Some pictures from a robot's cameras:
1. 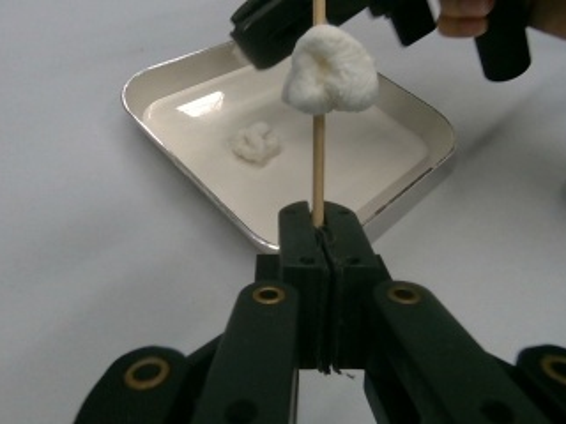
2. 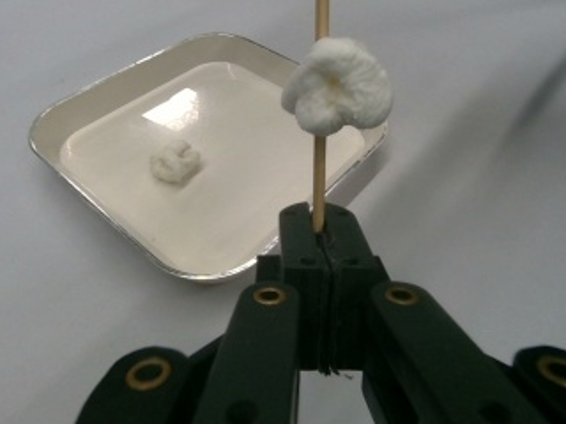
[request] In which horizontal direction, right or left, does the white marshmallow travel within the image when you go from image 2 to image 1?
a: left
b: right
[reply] b
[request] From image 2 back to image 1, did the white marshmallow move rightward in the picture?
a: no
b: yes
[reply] b
